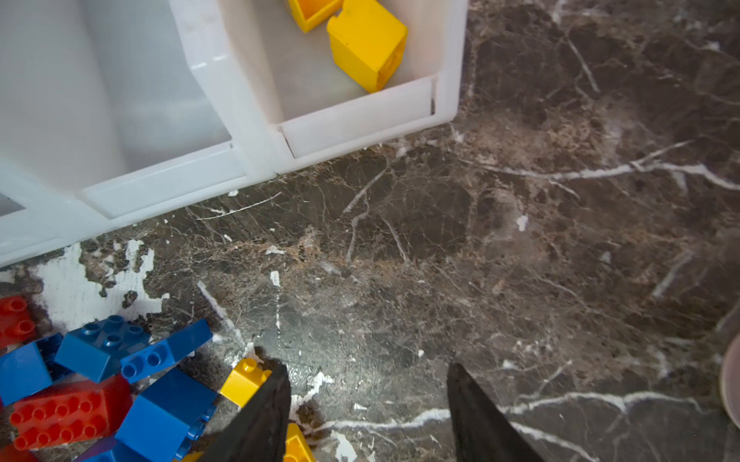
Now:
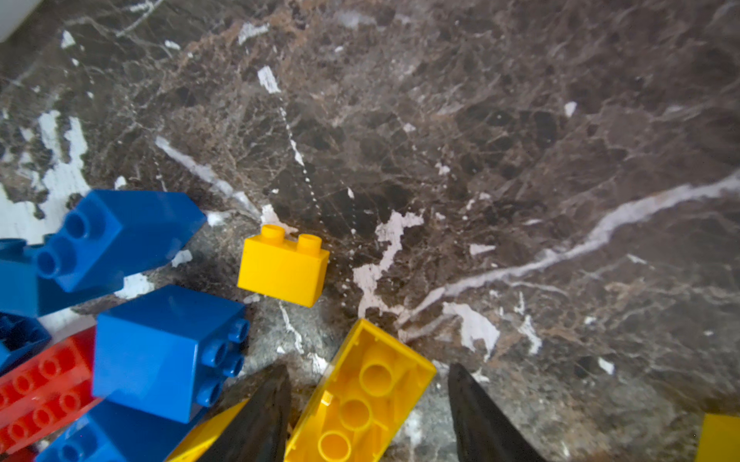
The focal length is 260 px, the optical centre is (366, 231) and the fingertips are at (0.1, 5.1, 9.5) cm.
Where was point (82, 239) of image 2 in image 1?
[154, 367]
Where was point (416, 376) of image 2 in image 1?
out of view
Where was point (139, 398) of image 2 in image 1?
[141, 447]
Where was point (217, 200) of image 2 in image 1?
[222, 328]
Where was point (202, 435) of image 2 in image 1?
out of view
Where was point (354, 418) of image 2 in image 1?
out of view
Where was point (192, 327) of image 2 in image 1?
[186, 411]
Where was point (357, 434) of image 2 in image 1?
out of view
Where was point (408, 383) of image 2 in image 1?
out of view
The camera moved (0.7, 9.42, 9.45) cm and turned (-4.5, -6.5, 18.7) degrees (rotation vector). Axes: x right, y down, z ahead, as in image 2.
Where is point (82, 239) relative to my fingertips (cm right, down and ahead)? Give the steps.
Same point in image 1: (154, 367)
Lens distortion: small
Corrected for the turn = (154, 367) rotated by (4.5, 6.5, -18.7) degrees = (250, 383)
Disparity in x = 250 - 82 = 168 px
Pixels from centre = 250 - 366 = -116 px
Depth = (focal length * move right - pixels from centre * move ahead) / disparity = (260 * 0.7 - (-116) * 9.45) / 168 = (182 - (-1096.2)) / 168 = 1278.2 / 168 = 7.6 cm
Right of the camera = (x - centre x) * depth / focal length = (82 - 366) * 7.6 / 260 = -8.3 cm
Down from the camera = (y - centre y) * depth / focal length = (239 - 231) * 7.6 / 260 = 0.2 cm
Offset = (right, down, depth) - fingertips = (-8.3, 0.2, 7.6) - (0.1, 5.1, 9.5) = (-8.4, -4.9, -1.9) cm
Would closing now pinch that exact spot? no
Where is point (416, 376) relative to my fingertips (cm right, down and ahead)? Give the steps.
Same point in image 1: out of view, so can't triangulate
Depth ≈ 9.7 cm
Right of the camera ≈ 1.8 cm
Down from the camera ≈ 5.0 cm
Offset = (right, down, depth) - fingertips = (1.8, 5.0, 9.7) - (0.1, 5.1, 9.5) = (1.7, -0.1, 0.2) cm
Would closing now pinch that exact spot? yes
